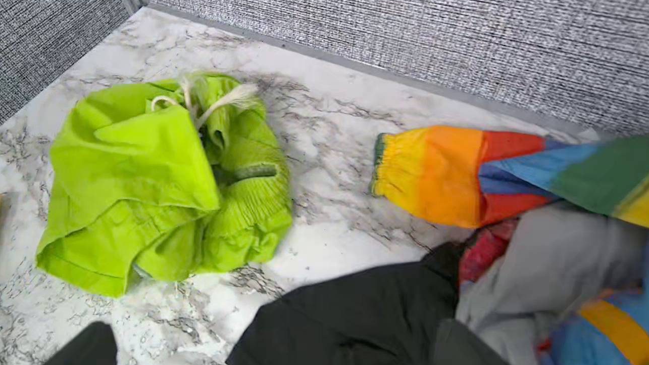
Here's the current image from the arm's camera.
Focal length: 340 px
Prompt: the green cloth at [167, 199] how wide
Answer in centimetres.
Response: approximately 25.4 centimetres

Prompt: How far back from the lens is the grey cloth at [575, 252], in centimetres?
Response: approximately 25.6 centimetres

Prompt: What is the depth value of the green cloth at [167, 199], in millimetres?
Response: approximately 319 millimetres

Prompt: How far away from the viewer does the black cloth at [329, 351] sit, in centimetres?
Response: approximately 30.5 centimetres

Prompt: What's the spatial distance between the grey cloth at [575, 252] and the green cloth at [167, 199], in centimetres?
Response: approximately 33.6 centimetres

